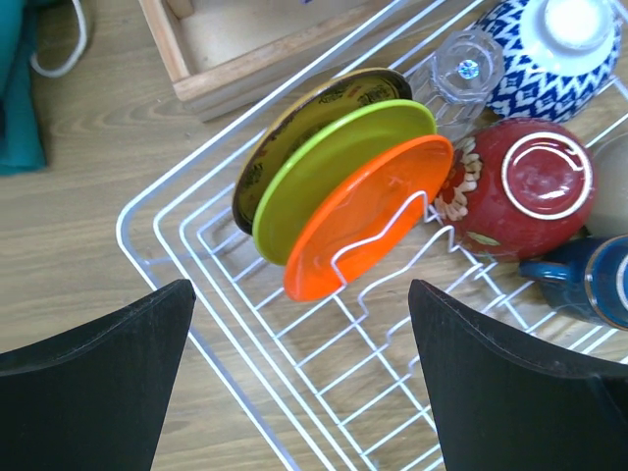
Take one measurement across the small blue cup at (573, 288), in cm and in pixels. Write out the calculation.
True span ≈ 5.6 cm
Endpoints: (573, 240), (573, 316)
Span in pixels = 316 − 240 = 76 px
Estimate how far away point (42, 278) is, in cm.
35.4
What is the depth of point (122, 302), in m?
0.350
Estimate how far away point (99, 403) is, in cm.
8.5
